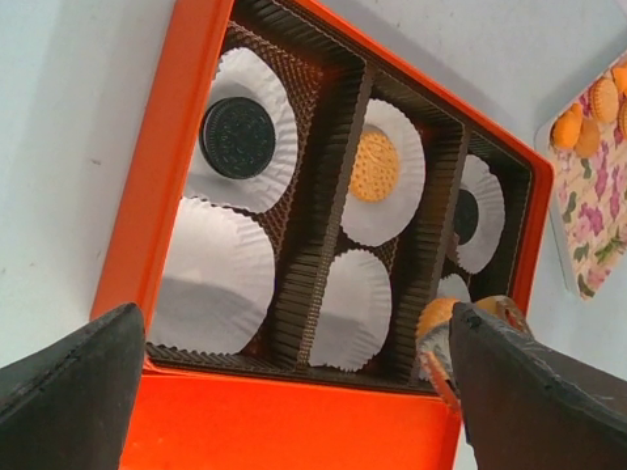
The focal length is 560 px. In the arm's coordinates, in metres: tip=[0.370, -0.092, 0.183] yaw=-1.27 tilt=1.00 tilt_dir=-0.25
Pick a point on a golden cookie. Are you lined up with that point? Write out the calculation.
Golden cookie: at (373, 180)
Going straight down, the gripper lands at: (81, 264)
Error right in the image ~ 0.192 m
Error up in the image ~ 0.046 m
Image right, in the arm's axes = (cos(yaw), sin(yaw)) = (cos(-1.27), sin(-1.27)) = (0.296, -0.955)
Image up, in the arm's axes = (-sin(yaw), cos(yaw)) = (0.955, 0.296)
Move = error right * image right + error up * image up = 0.192 * (0.296, -0.955) + 0.046 * (0.955, 0.296) = (0.101, -0.170) m
New position = tip + move = (0.370, -0.092) + (0.101, -0.170) = (0.471, -0.262) m
Length of the move = sqrt(0.101**2 + (-0.170)**2) = 0.198 m
Lined up (within 0.02 m)? 0.198 >= 0.02, so no
